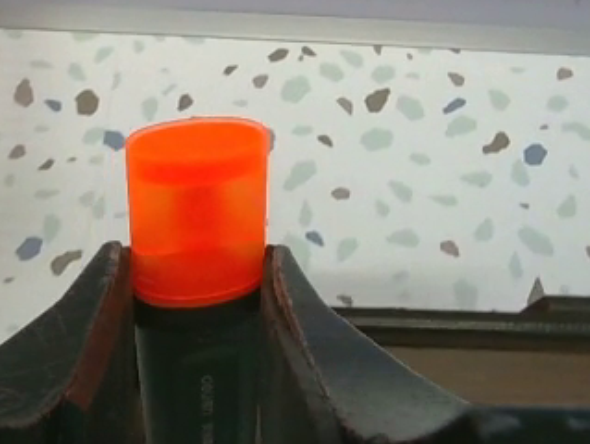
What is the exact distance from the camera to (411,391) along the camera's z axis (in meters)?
0.08

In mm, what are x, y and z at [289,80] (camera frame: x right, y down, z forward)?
(-4, -88, 451)

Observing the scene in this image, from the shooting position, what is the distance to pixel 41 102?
1.410 ft

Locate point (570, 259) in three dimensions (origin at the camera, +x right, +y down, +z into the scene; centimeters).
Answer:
(14.8, 2.0, 41.7)

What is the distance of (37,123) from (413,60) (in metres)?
0.24

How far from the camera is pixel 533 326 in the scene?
0.25 m

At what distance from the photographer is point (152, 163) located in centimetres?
11.9

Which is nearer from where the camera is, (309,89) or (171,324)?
(171,324)

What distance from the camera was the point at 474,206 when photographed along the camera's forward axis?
42.5 centimetres

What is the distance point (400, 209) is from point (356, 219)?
2.6 centimetres

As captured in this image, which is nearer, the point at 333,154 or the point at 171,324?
the point at 171,324

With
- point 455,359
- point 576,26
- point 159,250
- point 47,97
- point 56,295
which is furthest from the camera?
point 576,26

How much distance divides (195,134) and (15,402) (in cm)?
6.7

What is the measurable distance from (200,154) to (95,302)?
0.03 metres

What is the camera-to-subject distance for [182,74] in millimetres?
446

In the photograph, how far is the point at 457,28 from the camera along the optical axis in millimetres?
479

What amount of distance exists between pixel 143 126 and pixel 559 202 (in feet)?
0.80

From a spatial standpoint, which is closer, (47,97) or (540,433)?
(540,433)

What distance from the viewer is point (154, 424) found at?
139 mm

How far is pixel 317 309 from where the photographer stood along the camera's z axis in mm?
109

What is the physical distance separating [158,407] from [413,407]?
0.07 m

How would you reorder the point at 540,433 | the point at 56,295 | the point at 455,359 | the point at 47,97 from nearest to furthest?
1. the point at 540,433
2. the point at 455,359
3. the point at 56,295
4. the point at 47,97

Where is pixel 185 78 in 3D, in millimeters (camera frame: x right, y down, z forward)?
(-68, -89, 445)
